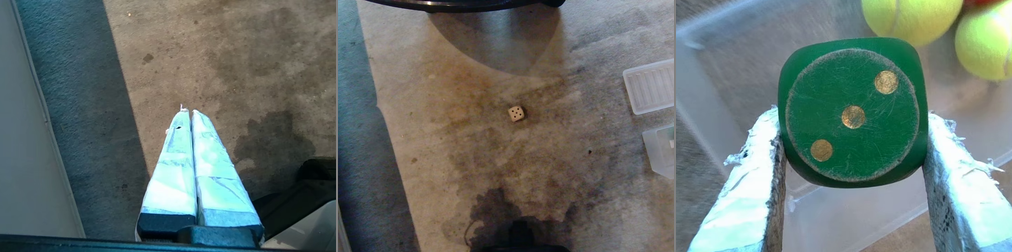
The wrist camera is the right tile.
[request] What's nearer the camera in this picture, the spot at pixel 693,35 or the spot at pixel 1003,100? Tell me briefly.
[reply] Going with the spot at pixel 693,35.
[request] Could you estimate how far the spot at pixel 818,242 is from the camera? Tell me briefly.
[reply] 32.0cm.
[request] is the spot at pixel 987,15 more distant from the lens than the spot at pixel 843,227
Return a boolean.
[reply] false
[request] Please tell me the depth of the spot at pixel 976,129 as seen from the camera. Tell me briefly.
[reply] Close to 36.9cm.
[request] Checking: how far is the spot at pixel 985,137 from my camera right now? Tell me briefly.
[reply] 38.2cm from the camera.
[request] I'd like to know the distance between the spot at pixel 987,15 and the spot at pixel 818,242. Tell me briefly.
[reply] That's roughly 27.2cm.
